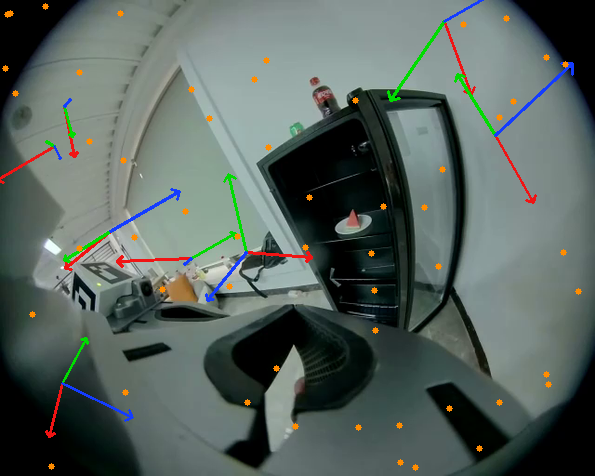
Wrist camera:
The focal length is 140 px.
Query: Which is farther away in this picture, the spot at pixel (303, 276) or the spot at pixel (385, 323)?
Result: My answer is the spot at pixel (303, 276).
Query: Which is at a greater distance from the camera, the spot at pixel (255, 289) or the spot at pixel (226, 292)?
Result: I think the spot at pixel (226, 292).
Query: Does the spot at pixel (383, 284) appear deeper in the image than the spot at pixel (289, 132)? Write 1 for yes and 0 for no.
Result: 1
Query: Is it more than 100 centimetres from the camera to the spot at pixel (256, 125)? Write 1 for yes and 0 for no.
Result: 0
